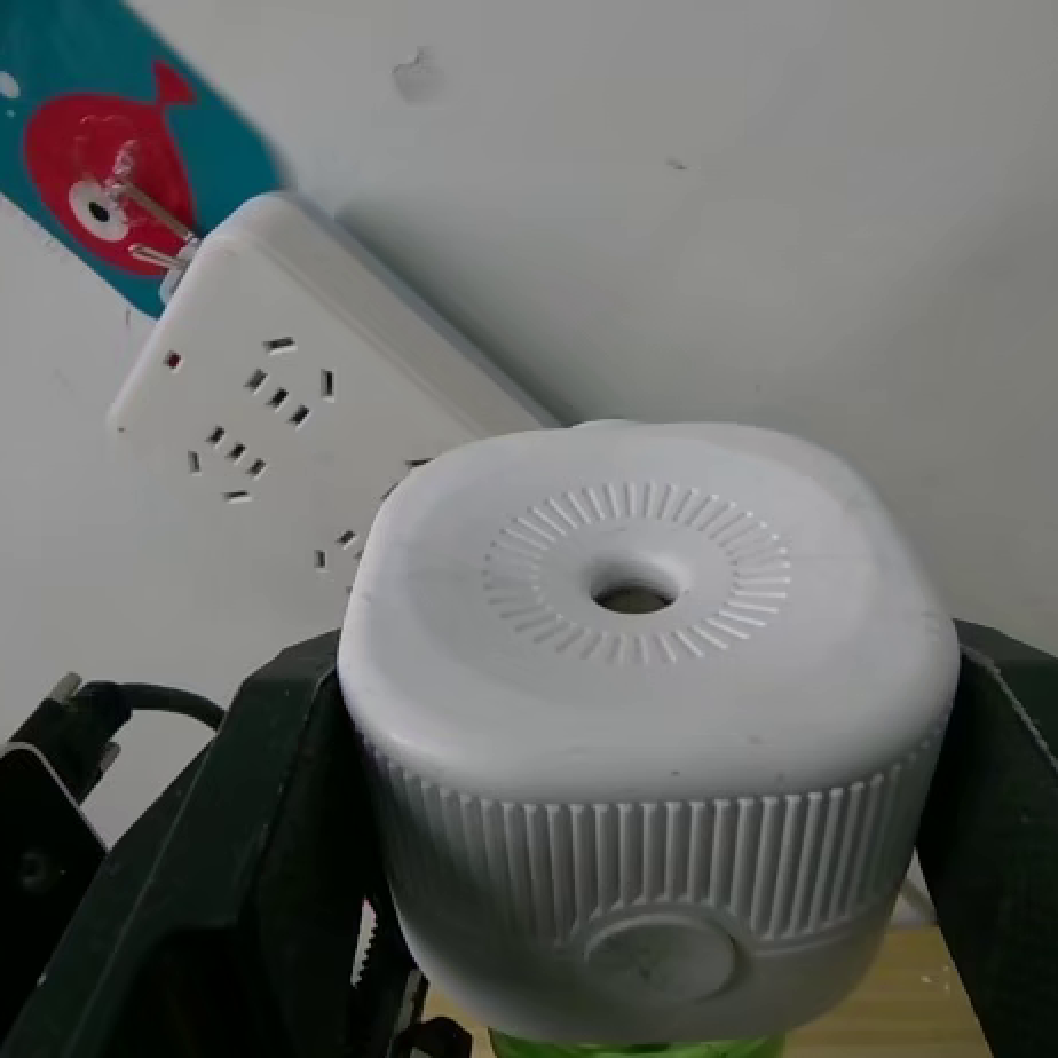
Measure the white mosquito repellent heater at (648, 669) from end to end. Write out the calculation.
Physical span ≈ 6.4 cm
Edge pixels: (648, 427), (648, 1040)
Span in pixels = 1040 - 427 = 613 px
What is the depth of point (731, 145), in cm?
18.2
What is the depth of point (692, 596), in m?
0.09
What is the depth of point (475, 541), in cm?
9.1
